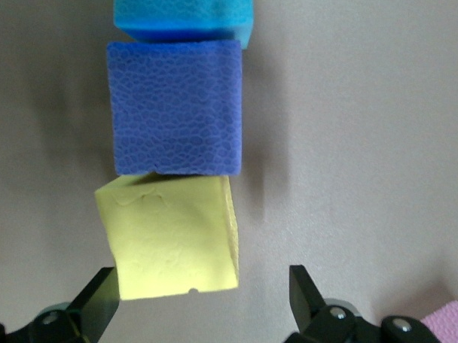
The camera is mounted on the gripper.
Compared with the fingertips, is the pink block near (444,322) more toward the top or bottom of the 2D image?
bottom
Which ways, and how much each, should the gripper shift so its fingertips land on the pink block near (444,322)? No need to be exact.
17 centimetres right / 6 centimetres down / 4 centimetres forward
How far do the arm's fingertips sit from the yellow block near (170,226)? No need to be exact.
approximately 4 centimetres
